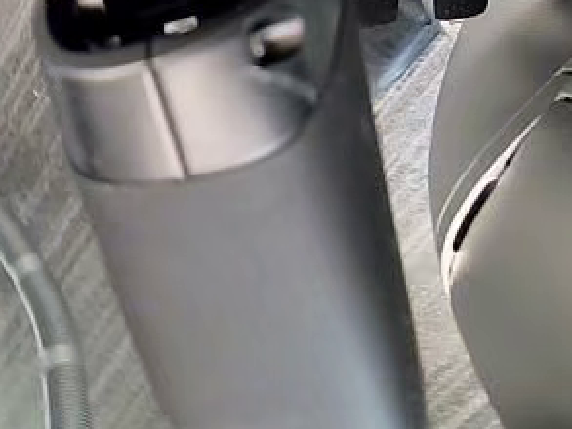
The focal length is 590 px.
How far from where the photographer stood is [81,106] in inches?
1.76

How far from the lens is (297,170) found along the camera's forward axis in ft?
0.153

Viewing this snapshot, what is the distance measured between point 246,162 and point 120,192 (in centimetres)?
1.1

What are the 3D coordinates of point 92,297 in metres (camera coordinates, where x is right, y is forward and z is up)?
(-0.249, 0.739, -0.108)

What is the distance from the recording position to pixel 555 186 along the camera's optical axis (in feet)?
0.367

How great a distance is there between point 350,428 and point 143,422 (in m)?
0.783

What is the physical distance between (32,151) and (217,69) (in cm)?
72.9

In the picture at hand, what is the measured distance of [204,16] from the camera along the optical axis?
4.7 centimetres

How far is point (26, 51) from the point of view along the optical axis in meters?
0.667

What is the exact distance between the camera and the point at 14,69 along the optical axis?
67.5cm

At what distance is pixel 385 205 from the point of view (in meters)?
0.055

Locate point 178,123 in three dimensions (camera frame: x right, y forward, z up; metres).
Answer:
(-0.008, 0.044, 0.007)

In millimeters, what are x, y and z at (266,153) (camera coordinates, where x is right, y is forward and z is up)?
(-2, 45, 5)

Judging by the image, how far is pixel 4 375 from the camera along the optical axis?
2.537ft

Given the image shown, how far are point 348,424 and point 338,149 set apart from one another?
2.8 cm

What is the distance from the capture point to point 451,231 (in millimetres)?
139

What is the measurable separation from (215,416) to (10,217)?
2.402 ft

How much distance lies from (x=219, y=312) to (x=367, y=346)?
14mm
